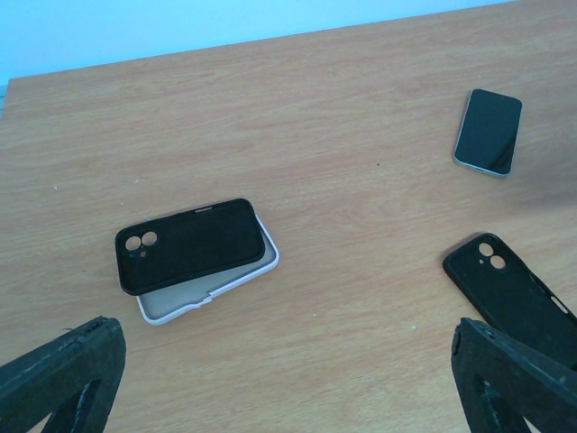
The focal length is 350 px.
- In the left-right direction, how far is the pale case seen at (230, 287) from the fingers?
A) 62 mm left
B) 62 mm right
- A) 62 mm left
